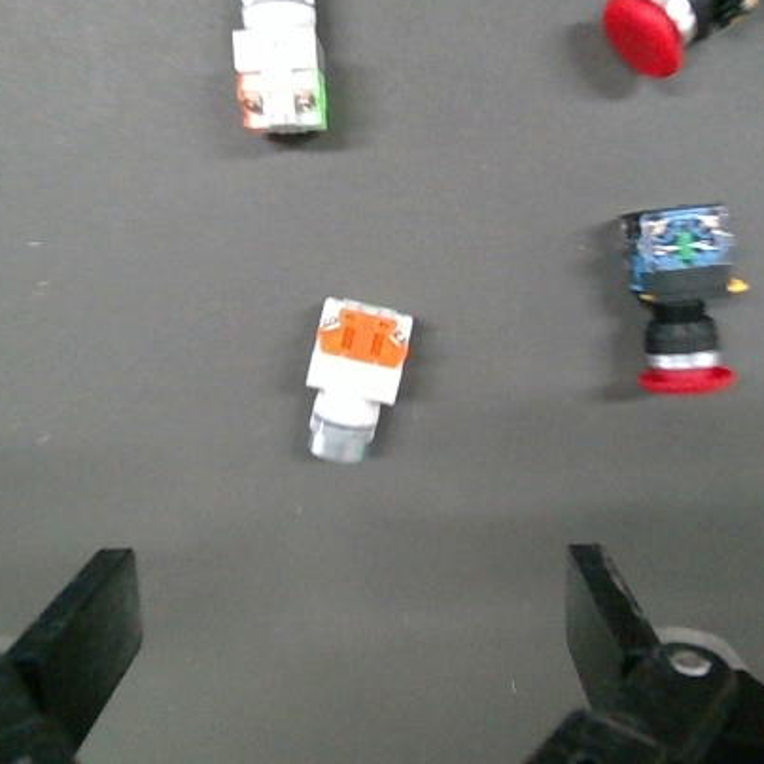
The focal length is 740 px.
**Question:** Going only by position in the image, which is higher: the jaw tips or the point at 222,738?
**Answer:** the jaw tips

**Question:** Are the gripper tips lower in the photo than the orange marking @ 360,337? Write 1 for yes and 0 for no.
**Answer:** 1

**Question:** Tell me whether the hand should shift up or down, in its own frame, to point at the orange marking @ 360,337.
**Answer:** up

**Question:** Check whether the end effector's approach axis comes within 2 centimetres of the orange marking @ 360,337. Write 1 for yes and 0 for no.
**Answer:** 0

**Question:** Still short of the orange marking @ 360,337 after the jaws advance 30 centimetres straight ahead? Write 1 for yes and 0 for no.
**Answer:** 0

